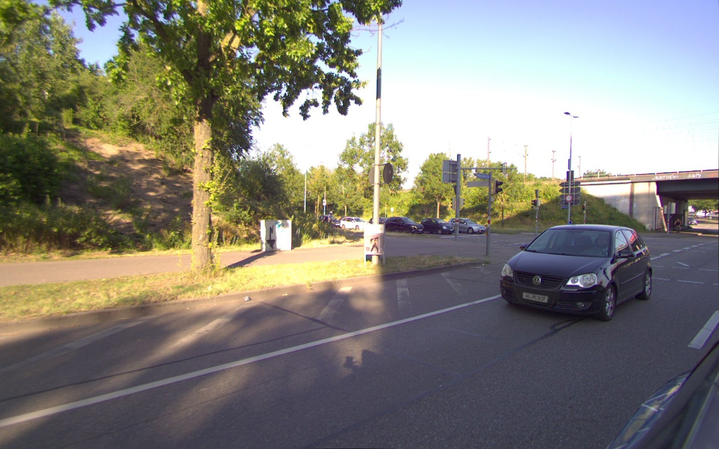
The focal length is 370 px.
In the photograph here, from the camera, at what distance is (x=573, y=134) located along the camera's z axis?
3160 centimetres

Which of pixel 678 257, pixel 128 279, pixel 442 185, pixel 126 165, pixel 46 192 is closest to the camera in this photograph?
pixel 128 279

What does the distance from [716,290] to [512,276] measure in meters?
5.43

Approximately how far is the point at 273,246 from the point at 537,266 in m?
9.74

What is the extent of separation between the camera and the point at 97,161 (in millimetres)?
16576

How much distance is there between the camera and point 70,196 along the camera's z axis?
13.9 m

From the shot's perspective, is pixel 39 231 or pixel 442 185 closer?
pixel 39 231

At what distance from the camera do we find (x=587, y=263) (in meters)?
5.80

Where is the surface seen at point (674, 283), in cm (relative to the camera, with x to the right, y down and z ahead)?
(768, 146, 892)

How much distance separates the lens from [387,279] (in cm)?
930

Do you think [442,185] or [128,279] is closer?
[128,279]

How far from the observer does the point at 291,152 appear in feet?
172

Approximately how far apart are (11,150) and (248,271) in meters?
9.53

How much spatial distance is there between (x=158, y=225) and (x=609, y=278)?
1482cm

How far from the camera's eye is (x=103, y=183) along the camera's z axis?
49.9 ft

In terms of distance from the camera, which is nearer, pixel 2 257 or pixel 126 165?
pixel 2 257

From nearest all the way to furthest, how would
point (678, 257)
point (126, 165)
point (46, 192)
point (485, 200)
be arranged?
point (46, 192) → point (678, 257) → point (126, 165) → point (485, 200)

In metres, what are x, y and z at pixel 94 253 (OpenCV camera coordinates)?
(-7.74, 0.95, 11.08)

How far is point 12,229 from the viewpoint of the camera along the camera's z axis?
10427 mm

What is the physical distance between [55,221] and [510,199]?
184 ft

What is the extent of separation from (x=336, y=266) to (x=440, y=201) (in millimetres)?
59541

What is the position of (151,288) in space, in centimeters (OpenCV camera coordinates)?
(-386, 125, 707)

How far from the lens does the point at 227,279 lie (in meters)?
7.55
